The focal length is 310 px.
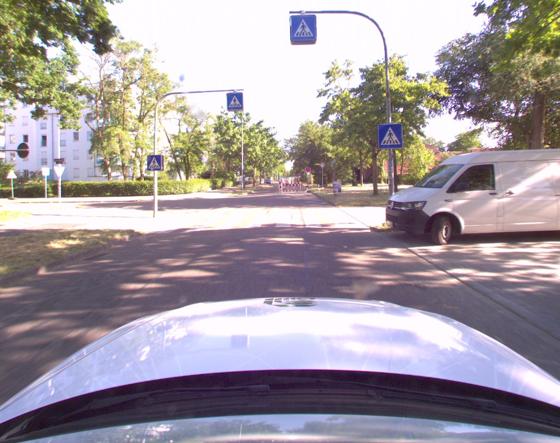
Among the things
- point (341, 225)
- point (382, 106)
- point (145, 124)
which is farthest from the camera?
point (145, 124)

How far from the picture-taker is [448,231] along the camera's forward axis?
7.27m

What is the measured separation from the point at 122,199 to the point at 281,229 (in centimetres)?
2392

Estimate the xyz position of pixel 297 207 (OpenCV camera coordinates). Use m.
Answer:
(0.94, -0.75, 16.60)

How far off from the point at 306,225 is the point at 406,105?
1469 centimetres

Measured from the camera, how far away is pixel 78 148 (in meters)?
47.5

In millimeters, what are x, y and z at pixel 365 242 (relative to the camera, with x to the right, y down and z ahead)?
(2014, 465, 7490)

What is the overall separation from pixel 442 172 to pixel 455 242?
5.53ft

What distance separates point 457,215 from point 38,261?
8.83 metres

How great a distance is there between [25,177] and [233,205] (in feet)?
130

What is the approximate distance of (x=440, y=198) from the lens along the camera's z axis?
23.1 ft

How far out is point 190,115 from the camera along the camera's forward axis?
43.1 m

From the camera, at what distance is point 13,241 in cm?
824

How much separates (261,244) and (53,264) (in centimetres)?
433

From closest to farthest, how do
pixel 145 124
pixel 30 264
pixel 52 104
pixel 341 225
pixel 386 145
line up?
pixel 30 264 → pixel 386 145 → pixel 341 225 → pixel 52 104 → pixel 145 124

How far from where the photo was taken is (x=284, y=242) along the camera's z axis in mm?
7531

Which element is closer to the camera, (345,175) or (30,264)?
(30,264)

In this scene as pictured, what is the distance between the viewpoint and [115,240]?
9085 mm

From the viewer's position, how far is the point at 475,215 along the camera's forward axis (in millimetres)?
7050

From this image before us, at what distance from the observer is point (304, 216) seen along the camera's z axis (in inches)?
501

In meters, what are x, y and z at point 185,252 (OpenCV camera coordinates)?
(-2.05, 0.65, 7.09)

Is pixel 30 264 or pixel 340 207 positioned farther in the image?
pixel 340 207

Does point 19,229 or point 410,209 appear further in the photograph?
point 19,229
